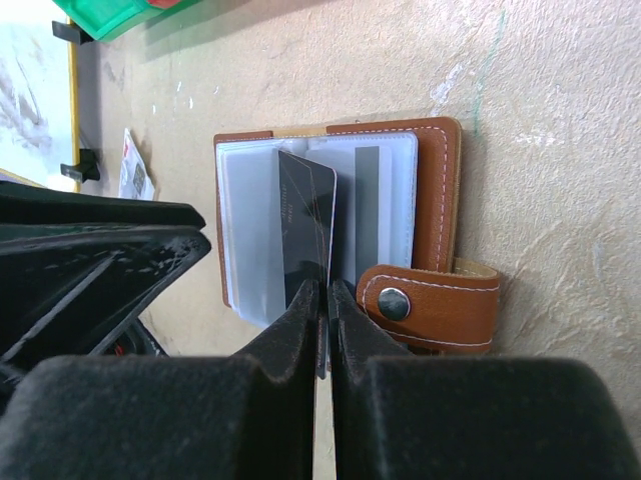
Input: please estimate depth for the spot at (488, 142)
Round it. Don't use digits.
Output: Four inches.
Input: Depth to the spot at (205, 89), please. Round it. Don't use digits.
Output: Nine inches.
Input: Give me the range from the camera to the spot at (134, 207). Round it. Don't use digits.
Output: Six inches.
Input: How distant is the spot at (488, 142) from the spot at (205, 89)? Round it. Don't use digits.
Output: Seven inches.
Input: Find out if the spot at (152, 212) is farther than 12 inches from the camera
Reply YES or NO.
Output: NO.
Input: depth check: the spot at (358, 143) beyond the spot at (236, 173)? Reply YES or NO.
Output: NO.
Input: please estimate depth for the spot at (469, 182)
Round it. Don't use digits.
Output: Five inches.
